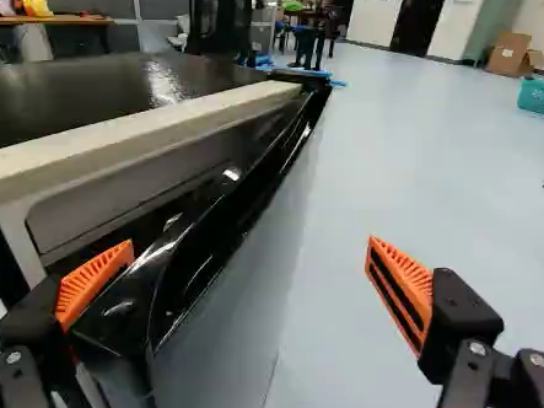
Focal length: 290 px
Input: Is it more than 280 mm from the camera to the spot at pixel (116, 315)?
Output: No
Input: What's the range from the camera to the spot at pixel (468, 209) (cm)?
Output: 169.6 cm
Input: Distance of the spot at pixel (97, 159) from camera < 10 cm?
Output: No
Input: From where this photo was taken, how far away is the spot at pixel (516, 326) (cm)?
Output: 111.8 cm
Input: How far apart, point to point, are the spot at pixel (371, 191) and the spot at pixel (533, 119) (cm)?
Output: 278.9 cm
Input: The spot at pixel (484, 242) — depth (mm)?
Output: 1478 mm
